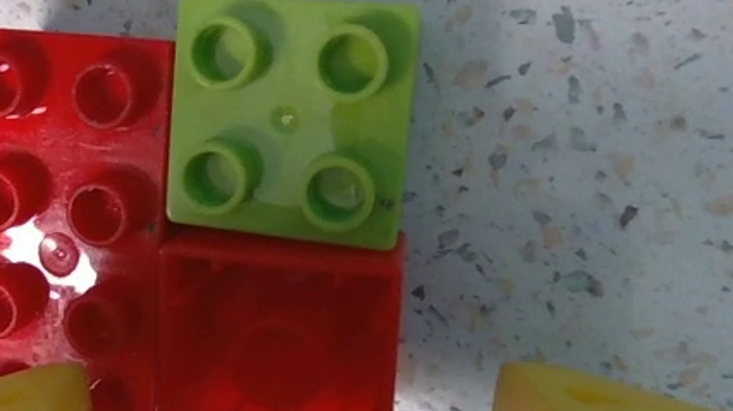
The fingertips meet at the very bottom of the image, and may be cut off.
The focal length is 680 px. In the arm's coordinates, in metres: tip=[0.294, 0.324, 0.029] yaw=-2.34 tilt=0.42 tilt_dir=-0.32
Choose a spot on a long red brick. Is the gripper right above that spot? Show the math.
Long red brick: at (64, 243)
Where the gripper would land: (291, 396)
Error right in the picture ≈ -0.032 m
Error up in the picture ≈ 0.020 m
Picture right, in the arm's axes = (cos(yaw), sin(yaw)) = (cos(-2.34), sin(-2.34)) = (-0.696, -0.718)
Picture up, in the arm's axes = (-sin(yaw), cos(yaw)) = (0.718, -0.696)
Move = error right × picture right + error up × picture up = -0.032 × (-0.696, -0.718) + 0.020 × (0.718, -0.696) = (0.037, 0.009) m
New position = tip + move = (0.294, 0.324) + (0.037, 0.009) = (0.331, 0.333) m
Length of the move = √(0.037² + 0.009²) = 0.038 m
Lined up (within 0.02 m)? 0.038 ≥ 0.02, so no
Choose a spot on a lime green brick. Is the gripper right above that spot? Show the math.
Lime green brick: at (296, 114)
Where the gripper would land: (291, 396)
Error right in the picture ≈ 0.001 m
Error up in the picture ≈ 0.039 m
Picture right, in the arm's axes = (cos(yaw), sin(yaw)) = (cos(-2.34), sin(-2.34)) = (-0.696, -0.718)
Picture up, in the arm's axes = (-sin(yaw), cos(yaw)) = (0.718, -0.696)
Move = error right × picture right + error up × picture up = 0.001 × (-0.696, -0.718) + 0.039 × (0.718, -0.696) = (0.027, -0.028) m
New position = tip + move = (0.294, 0.324) + (0.027, -0.028) = (0.321, 0.296) m
Length of the move = √(0.027² + (-0.028)²) = 0.039 m
Lined up (within 0.02 m)? 0.039 ≥ 0.02, so no
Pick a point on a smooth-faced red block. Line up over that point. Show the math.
Smooth-faced red block: at (279, 355)
Where the gripper would land: (291, 396)
Error right in the picture ≈ -0.001 m
Error up in the picture ≈ 0.006 m
Picture right, in the arm's axes = (cos(yaw), sin(yaw)) = (cos(-2.34), sin(-2.34)) = (-0.696, -0.718)
Picture up, in the arm's axes = (-sin(yaw), cos(yaw)) = (0.718, -0.696)
Move = error right × picture right + error up × picture up = -0.001 × (-0.696, -0.718) + 0.006 × (0.718, -0.696) = (0.005, -0.003) m
New position = tip + move = (0.294, 0.324) + (0.005, -0.003) = (0.299, 0.321) m
Length of the move = √(0.005² + (-0.003)²) = 0.006 m
Lined up already (within 0.02 m)? 0.006 < 0.02, so yes
